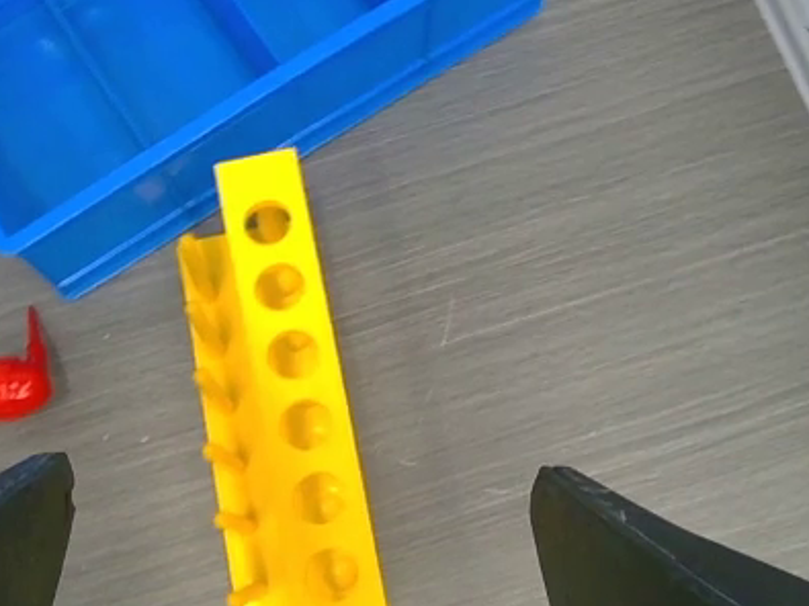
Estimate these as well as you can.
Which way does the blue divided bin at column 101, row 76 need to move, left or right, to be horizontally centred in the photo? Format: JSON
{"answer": "right"}
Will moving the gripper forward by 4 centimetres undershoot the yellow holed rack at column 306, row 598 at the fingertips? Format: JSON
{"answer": true}
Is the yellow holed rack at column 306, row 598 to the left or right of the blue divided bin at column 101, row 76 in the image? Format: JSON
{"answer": "right"}
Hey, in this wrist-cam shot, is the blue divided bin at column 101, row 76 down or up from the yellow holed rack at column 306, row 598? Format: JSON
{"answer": "up"}
